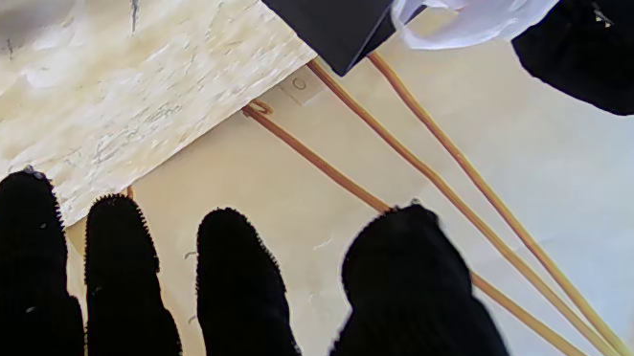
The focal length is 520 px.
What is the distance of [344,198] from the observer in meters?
0.51

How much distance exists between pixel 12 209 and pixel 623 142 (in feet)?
2.10

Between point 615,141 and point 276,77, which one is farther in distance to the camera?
point 615,141

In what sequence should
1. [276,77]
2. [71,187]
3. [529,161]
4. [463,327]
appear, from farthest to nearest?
[529,161]
[276,77]
[71,187]
[463,327]

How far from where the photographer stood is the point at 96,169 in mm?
332

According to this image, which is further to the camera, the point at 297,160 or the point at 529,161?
the point at 529,161

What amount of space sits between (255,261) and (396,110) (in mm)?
476

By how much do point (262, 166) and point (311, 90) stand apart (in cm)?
11.4

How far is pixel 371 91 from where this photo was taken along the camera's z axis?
58.2 cm

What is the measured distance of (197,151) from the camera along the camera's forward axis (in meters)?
0.47

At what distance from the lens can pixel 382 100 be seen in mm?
581

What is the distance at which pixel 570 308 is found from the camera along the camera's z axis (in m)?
0.54

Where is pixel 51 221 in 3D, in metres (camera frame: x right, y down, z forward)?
(-0.055, 0.009, 0.100)

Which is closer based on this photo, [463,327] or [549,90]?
[463,327]

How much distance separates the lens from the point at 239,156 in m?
0.49

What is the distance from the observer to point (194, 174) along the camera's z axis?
0.46 m

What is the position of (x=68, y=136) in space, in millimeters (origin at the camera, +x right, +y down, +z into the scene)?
(-132, -23, 260)

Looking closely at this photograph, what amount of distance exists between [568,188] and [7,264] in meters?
0.58

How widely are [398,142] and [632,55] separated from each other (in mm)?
358

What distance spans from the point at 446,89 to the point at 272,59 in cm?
23.9

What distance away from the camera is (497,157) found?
23.05 inches

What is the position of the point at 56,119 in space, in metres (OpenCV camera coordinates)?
(-0.126, -0.029, 0.233)

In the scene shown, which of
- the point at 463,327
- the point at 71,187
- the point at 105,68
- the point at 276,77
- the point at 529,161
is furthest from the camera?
the point at 529,161
